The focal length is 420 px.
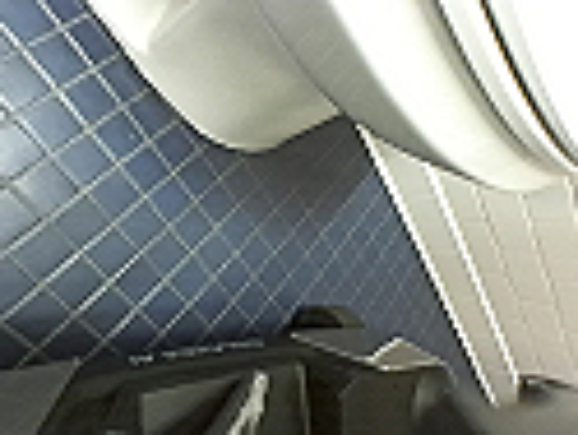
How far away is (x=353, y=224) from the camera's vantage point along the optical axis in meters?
0.837

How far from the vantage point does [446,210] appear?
849 millimetres

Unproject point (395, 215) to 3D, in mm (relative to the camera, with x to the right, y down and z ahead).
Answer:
(241, -5, 925)

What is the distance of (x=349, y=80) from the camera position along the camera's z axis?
283 millimetres

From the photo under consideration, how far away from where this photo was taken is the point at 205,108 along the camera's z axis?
54.9cm

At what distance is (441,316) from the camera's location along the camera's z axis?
103.6 cm

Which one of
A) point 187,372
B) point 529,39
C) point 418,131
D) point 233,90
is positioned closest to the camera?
point 529,39

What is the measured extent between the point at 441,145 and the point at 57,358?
1.596ft

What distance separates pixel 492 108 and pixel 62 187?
0.470m

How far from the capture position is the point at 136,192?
1.848 feet

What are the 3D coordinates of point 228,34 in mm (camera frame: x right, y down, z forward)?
(-65, -199, 459)

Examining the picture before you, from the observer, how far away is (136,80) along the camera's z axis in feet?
1.856

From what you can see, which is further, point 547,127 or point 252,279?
point 252,279

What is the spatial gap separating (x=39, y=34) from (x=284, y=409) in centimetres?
50.7

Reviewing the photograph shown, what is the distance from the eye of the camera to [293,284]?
28.98 inches

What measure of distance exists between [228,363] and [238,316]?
245 millimetres

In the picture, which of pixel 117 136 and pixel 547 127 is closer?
pixel 547 127

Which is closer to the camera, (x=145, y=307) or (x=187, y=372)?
(x=187, y=372)

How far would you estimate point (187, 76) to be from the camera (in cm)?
52.4

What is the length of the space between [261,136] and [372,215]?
386mm

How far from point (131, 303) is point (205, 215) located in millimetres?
160

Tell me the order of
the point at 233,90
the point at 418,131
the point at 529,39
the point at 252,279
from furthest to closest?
the point at 252,279, the point at 233,90, the point at 418,131, the point at 529,39

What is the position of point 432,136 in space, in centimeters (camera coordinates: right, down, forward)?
(10.1, -5.7, 28.9)
